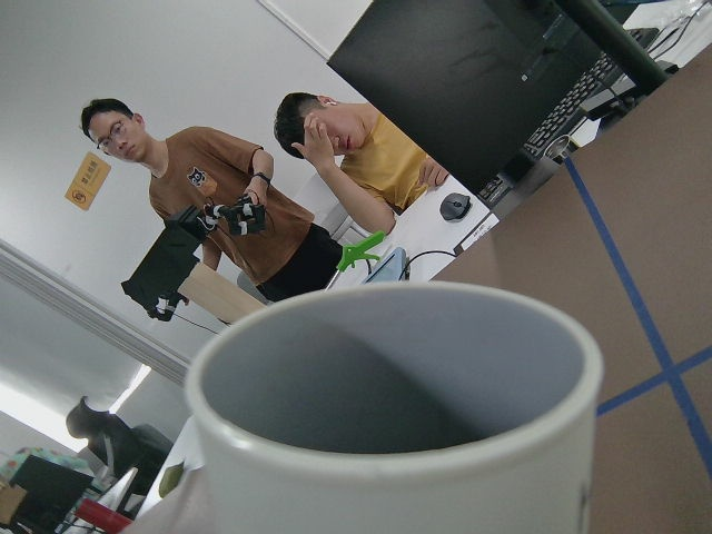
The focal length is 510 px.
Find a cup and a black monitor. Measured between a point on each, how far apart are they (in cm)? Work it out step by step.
Cup: at (398, 406), depth ~ 15.5 cm
Black monitor: at (468, 75), depth ~ 76.7 cm
Gap across the image ~ 36.1 cm
Depth gap = 76.7 - 15.5 = 61.2 cm
Total distance = sqrt(gap across the image**2 + depth gap**2) = sqrt(36.1**2 + 61.2**2) = 71.1 cm
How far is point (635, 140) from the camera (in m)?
0.673
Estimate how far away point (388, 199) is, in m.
1.629
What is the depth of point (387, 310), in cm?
14.6
